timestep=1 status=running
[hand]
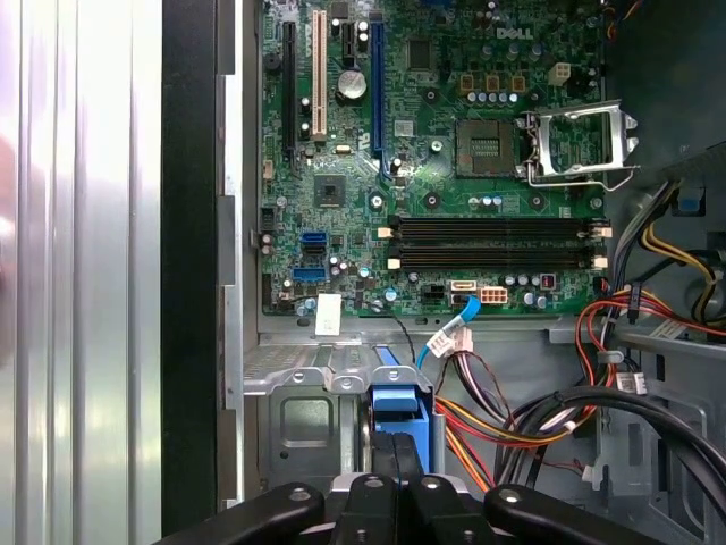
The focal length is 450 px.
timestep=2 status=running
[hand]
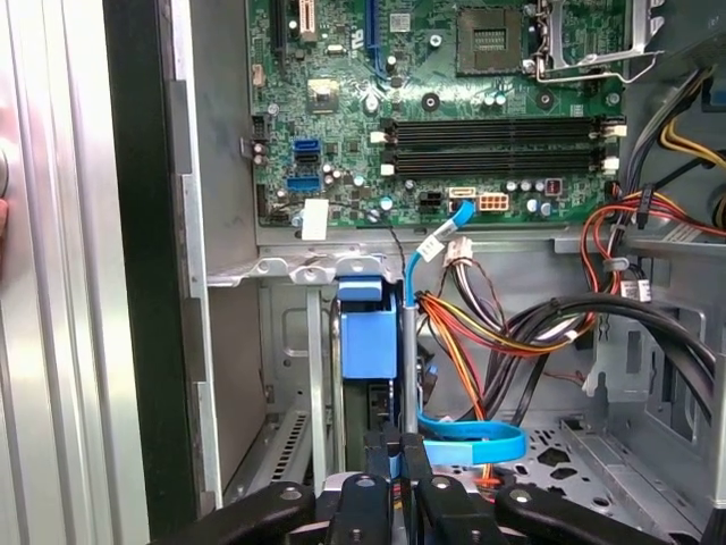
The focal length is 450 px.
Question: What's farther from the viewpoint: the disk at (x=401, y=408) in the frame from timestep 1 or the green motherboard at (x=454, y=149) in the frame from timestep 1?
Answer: The green motherboard.

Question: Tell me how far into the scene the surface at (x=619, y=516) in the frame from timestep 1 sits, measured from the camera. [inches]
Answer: Approximately 12.1 inches.

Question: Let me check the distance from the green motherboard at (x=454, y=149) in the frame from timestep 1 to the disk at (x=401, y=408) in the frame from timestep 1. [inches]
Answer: Approximately 8.3 inches.

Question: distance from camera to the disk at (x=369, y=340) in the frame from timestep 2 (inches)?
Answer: Approximately 7.0 inches.

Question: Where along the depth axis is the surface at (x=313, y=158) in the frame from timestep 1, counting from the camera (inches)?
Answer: Approximately 12.3 inches.

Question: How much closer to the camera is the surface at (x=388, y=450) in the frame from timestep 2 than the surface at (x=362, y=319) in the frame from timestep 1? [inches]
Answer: 6.9 inches.

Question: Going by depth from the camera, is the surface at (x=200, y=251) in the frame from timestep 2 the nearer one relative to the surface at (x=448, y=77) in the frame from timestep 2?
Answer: Yes.

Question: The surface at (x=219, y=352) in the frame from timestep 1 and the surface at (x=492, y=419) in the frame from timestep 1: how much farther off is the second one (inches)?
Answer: Approximately 6.0 inches.

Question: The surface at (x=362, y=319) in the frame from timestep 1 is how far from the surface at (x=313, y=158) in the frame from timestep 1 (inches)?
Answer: Approximately 4.6 inches.

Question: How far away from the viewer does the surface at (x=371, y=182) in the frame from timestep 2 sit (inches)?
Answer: Approximately 12.1 inches.

